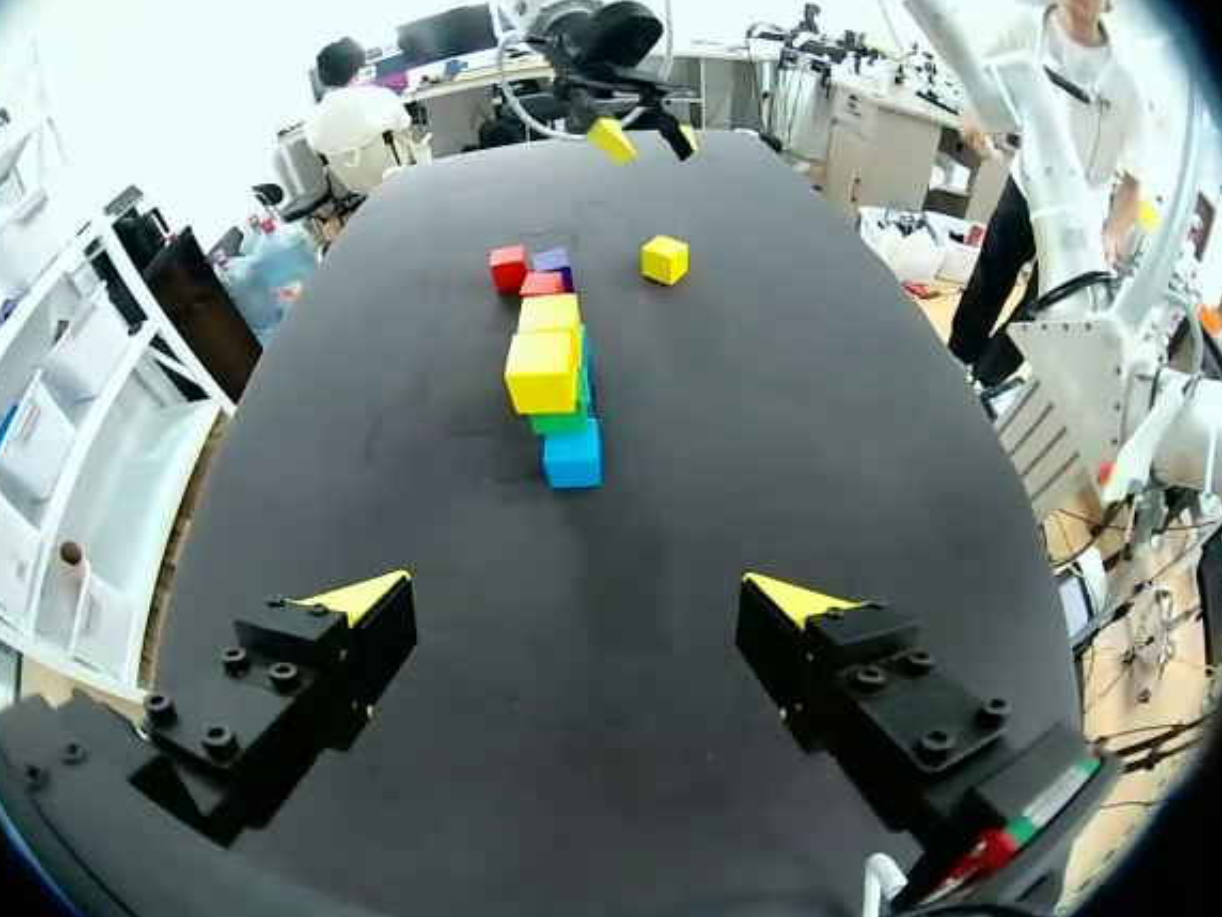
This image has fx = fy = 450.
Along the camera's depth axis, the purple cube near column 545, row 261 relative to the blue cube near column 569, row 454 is farther.
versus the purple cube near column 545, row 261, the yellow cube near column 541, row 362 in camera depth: closer
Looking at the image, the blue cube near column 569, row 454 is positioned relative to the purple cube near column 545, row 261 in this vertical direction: down.
